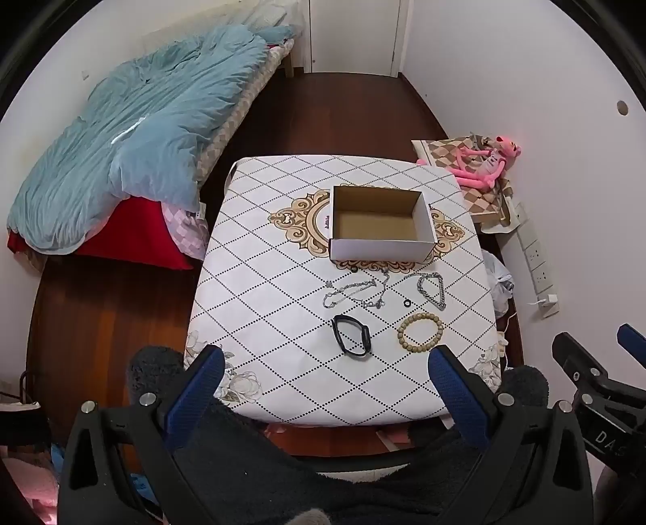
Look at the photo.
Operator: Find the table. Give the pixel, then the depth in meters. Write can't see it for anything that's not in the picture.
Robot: x=283, y=364, 0.372 m
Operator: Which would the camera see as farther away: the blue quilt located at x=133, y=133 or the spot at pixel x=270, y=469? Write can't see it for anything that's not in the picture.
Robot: the blue quilt located at x=133, y=133
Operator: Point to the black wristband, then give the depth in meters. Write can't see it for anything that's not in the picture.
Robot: x=352, y=336, 0.392 m
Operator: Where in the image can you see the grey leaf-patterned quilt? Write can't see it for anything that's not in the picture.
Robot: can't see it
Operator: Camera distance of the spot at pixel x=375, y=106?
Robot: 1.533 m
